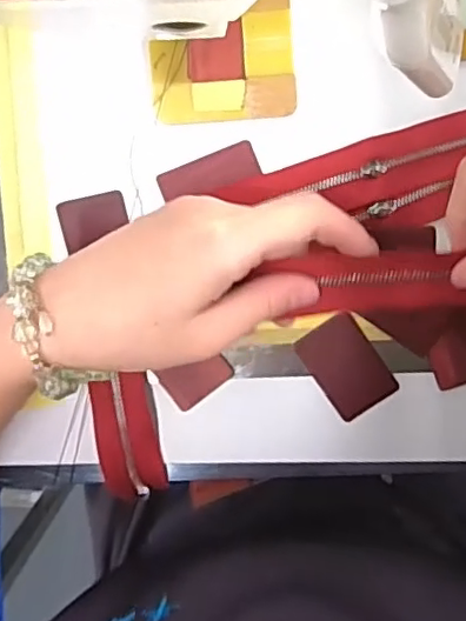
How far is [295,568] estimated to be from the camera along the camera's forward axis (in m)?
0.341

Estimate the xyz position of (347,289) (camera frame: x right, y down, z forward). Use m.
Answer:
(0.051, -0.011, 0.293)

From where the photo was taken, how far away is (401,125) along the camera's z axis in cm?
32.3

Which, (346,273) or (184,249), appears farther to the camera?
(346,273)

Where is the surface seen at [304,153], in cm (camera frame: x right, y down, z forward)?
(3.7, -8.2, 33.0)

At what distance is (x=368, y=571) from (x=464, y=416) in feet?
0.296

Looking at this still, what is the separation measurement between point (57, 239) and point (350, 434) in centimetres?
18.8

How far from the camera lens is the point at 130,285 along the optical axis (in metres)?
0.262

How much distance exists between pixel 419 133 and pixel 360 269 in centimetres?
8.9

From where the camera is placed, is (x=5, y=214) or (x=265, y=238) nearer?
(x=265, y=238)

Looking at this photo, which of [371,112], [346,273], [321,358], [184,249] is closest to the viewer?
[184,249]

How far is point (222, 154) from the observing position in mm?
334

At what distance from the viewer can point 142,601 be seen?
1.100 ft

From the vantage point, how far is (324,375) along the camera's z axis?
35.9cm

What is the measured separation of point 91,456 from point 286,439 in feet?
0.347

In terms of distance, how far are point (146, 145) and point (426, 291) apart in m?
0.157

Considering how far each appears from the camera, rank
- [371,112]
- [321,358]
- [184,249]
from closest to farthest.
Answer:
[184,249] → [371,112] → [321,358]

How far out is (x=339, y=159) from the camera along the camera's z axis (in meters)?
0.329

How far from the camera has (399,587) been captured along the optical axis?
322 mm

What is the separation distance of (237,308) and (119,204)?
105 millimetres

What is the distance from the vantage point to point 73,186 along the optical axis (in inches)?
13.52

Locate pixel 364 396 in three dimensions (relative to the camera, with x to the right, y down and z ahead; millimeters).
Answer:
(70, 43, 360)

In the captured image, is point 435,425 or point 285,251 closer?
point 285,251
